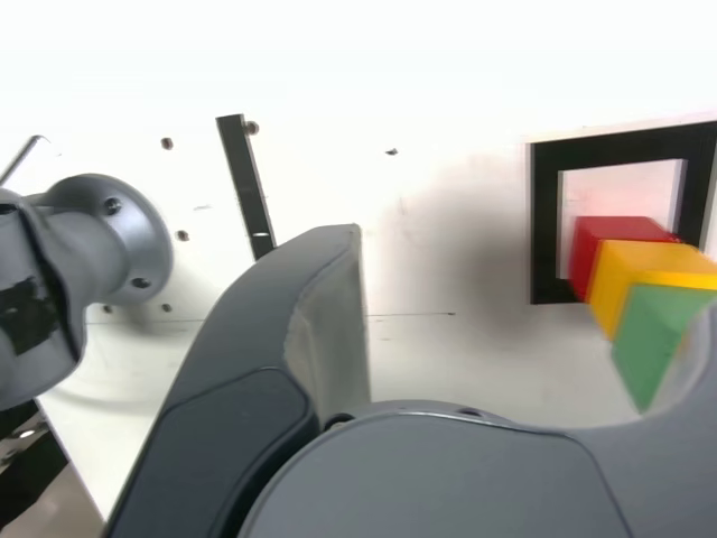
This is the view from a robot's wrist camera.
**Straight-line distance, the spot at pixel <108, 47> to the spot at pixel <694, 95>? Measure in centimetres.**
34.1

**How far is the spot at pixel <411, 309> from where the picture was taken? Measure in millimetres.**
312

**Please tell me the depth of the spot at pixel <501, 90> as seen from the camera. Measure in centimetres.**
24.2

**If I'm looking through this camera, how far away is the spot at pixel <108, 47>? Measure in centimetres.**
27.6

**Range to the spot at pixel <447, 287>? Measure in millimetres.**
299

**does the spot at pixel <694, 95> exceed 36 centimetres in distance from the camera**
No.

